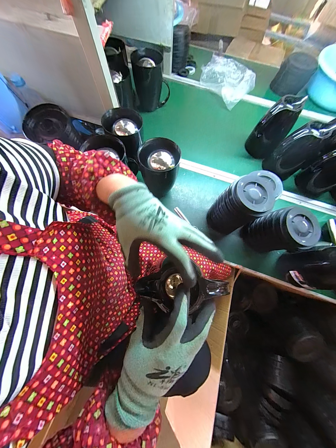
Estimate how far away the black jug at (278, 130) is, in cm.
60.7
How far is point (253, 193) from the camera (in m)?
0.393
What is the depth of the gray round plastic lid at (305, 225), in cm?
41.6
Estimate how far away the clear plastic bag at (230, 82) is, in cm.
77.6
